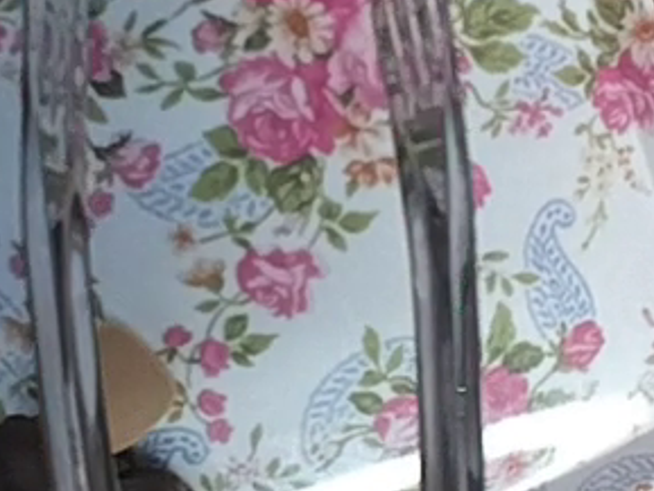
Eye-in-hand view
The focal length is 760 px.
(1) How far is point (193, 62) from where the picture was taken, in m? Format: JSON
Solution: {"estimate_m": 0.178}
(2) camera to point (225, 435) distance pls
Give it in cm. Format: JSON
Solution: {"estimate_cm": 18.4}
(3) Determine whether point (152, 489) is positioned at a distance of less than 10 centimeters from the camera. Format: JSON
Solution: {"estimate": false}
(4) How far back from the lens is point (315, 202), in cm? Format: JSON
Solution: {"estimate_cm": 18.3}
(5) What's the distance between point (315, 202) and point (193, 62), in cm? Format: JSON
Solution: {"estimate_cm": 4.5}
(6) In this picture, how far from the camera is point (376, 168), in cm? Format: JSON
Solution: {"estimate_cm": 18.4}
